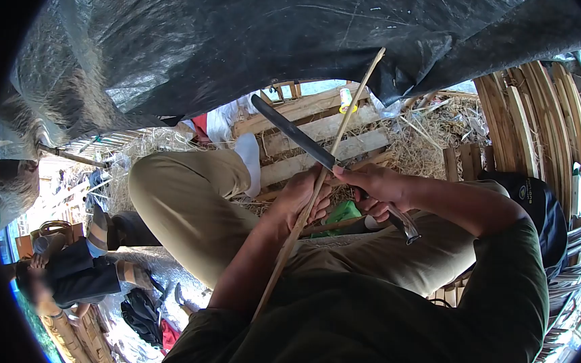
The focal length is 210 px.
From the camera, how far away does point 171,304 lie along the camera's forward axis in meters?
0.617

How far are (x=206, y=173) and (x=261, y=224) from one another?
22.7 centimetres

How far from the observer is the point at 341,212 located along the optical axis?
1.045 m

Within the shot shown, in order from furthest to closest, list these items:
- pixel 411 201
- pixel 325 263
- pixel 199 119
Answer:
pixel 199 119 → pixel 325 263 → pixel 411 201

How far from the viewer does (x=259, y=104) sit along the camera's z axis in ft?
1.225

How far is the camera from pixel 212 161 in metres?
0.519

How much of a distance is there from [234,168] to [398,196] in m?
0.491

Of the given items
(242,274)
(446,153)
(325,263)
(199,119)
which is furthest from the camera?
(199,119)

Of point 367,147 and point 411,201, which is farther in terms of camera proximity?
point 367,147

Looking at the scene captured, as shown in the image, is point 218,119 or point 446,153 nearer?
point 446,153

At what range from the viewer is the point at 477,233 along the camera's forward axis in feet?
0.812

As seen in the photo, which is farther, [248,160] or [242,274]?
[248,160]

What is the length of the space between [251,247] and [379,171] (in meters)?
0.251

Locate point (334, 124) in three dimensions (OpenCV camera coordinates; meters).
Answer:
(0.184, -0.242, 0.839)

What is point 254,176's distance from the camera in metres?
0.781

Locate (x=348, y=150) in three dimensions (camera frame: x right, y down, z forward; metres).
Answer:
(0.232, -0.126, 0.805)

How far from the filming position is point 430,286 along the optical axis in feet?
1.064

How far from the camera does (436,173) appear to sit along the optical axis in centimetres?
102.7

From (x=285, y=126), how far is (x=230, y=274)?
0.291 metres

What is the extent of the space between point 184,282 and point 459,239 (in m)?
0.834

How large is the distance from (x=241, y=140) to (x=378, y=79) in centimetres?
58.2

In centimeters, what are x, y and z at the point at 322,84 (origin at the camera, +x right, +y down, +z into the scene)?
(21.1, -68.3, 133.8)

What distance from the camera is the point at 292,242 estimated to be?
12.71 inches
